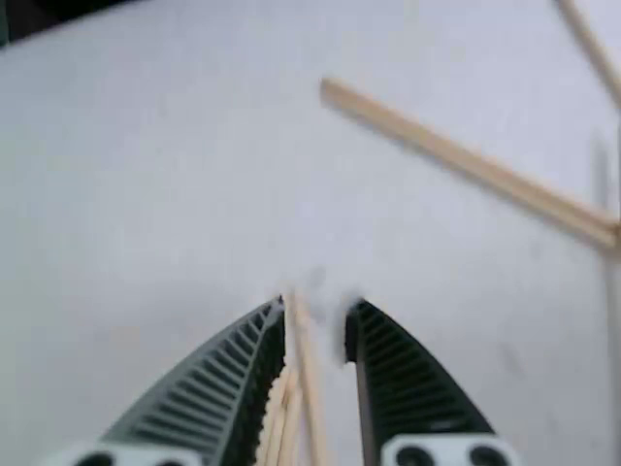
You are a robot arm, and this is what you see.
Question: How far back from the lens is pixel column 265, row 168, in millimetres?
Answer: approximately 234 mm

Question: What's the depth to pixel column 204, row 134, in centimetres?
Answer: approximately 24 cm

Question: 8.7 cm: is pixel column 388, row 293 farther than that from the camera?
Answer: yes

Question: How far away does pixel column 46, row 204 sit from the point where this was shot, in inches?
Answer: approximately 9 in

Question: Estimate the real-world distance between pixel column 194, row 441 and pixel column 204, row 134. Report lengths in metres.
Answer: approximately 0.19 m

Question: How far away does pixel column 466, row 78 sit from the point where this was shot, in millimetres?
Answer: approximately 236 mm

